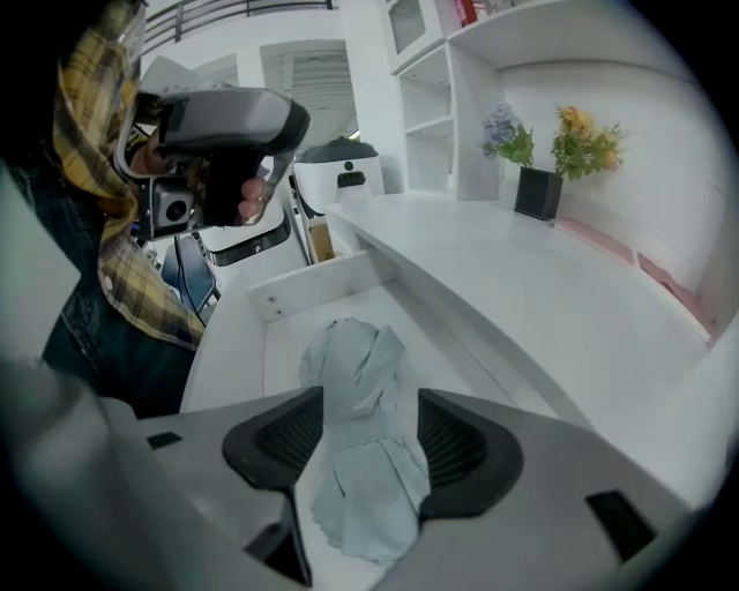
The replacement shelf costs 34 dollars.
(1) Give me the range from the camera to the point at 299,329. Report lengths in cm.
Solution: about 29.3 centimetres
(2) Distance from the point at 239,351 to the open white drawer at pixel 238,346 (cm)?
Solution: about 0.6 centimetres
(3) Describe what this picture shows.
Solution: A gripper reaches toward a crumpled light grey-blue cloth in an open white drawer, with flowers on the white surface beside it and a person in a plaid shirt at the left.
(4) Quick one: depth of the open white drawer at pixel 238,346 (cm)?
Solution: about 19.2 centimetres
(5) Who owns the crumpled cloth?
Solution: The photo can't tell me that.
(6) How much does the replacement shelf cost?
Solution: The replacement shelf costs 34 dollars.
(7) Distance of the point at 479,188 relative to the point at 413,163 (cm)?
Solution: about 28.7 centimetres
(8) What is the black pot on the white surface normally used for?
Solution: It is normally used for holding flowers or plants.
